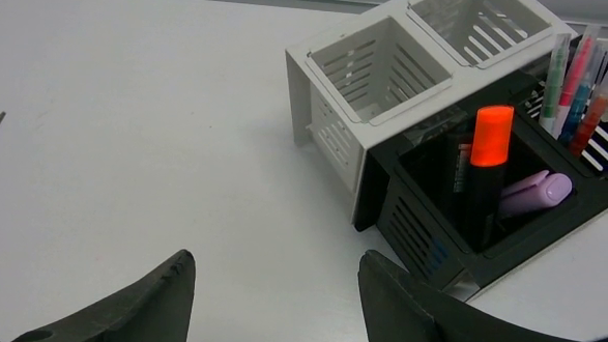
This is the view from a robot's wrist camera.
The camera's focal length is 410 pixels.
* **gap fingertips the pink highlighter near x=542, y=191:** 17.5cm
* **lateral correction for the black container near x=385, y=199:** right: 8.1cm
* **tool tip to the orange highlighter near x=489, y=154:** 16.4cm
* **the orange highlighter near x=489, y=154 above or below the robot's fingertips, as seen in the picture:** above
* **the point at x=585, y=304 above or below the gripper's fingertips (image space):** below
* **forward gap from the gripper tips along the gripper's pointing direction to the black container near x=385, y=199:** 11.9cm
